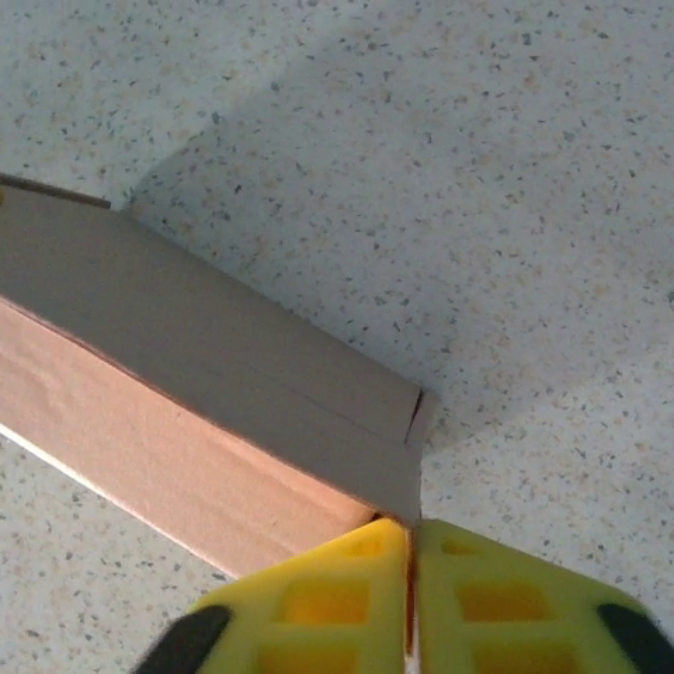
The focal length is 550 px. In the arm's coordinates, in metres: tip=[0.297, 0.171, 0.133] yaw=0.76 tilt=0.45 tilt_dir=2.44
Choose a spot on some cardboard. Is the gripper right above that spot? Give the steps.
Cardboard: pixel (236, 427)
Going straight down, the gripper lands at: (414, 516)
Offset right in the picture ≈ -0.032 m
Offset up in the picture ≈ 0.020 m
Picture right, in the arm's axes = (cos(yaw), sin(yaw)) = (cos(0.76), sin(0.76)) = (0.725, 0.689)
Picture up, in the arm's axes = (-sin(yaw), cos(yaw)) = (-0.689, 0.725)
Move = offset right × picture right + offset up × picture up = -0.032 × (0.725, 0.689) + 0.020 × (-0.689, 0.725) = (-0.037, -0.008) m
New position = tip + move = (0.297, 0.171) + (-0.037, -0.008) = (0.260, 0.163) m
Distance to move = √((-0.037)² + (-0.008)²) = 0.038 m
Lined up (within 0.02 m)? 0.038 ≥ 0.02, so no
